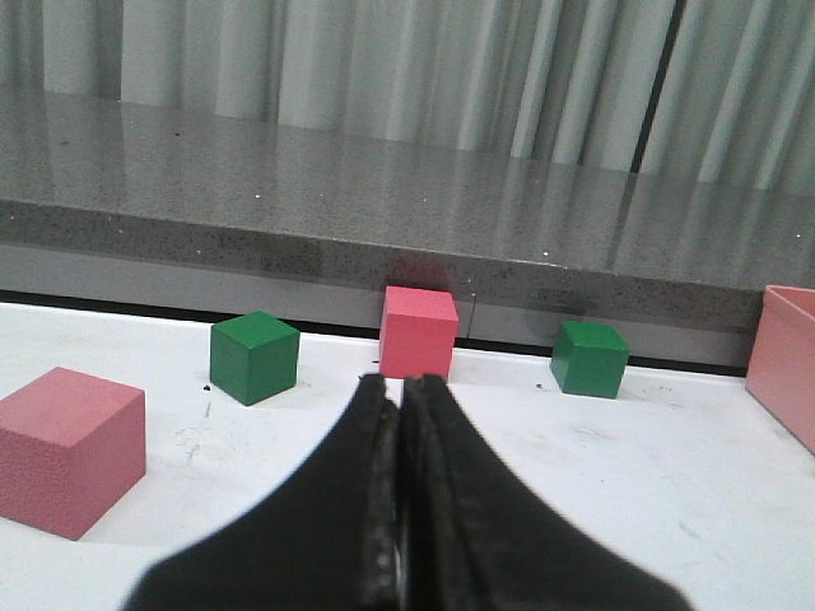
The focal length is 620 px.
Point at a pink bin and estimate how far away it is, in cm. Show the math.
Position in the image: (782, 362)
Edge pixels: (780, 287), (780, 420)
Size in pixels = 420 − 287 = 133 px
True size ≈ 12.3 cm
Distance from the camera = focal length × true size ÷ size in pixels = 620 × 12.3 ÷ 133 = 57.3 cm
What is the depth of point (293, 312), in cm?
58.8
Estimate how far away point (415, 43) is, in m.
1.052
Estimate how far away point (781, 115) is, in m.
1.111
